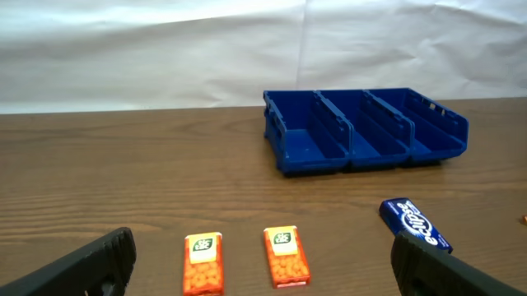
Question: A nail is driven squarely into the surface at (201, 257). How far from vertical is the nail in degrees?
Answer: 5 deg.

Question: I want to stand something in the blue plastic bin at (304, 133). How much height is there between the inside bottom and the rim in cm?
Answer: 8 cm.

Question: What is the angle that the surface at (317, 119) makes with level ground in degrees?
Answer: 86 deg.

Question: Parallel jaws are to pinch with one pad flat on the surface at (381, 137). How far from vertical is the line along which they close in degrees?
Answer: 89 deg.

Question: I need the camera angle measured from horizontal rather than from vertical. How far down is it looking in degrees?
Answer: 32 deg.

